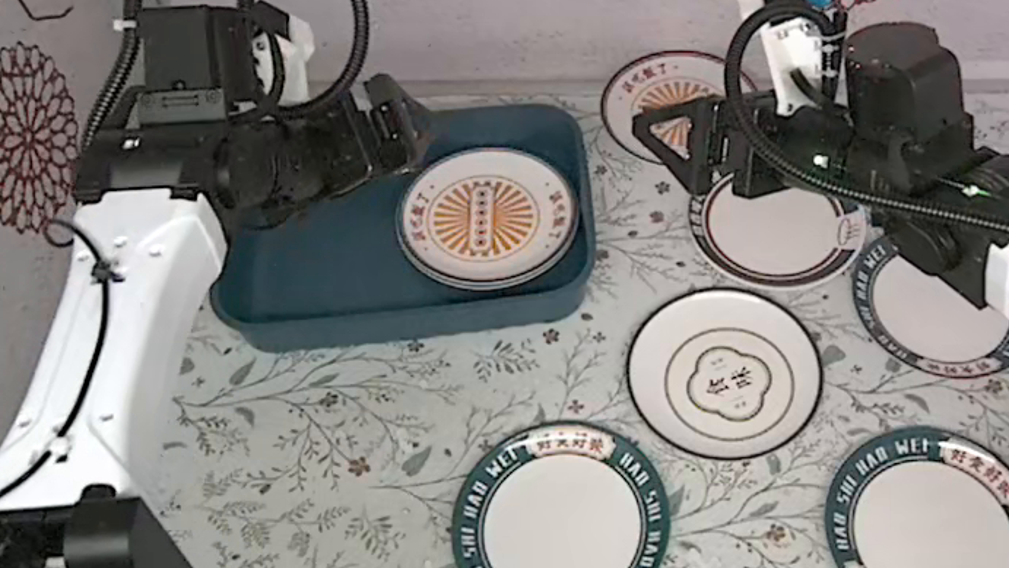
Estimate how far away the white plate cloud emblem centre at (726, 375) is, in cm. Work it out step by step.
Edges: (624, 375), (827, 375)
True span ≈ 18.6 cm
Span in the image = 827 - 624 = 203 px
Focal length ≈ 1090 px
Distance from the camera = focal length * true span / span in the image = 1090 * 18.6 / 203 = 99.9 cm
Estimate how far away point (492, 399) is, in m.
0.993
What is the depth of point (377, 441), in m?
0.965
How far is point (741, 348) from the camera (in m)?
1.023
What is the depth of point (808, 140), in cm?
71.4
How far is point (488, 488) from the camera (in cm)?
92.5
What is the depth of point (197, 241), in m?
0.556
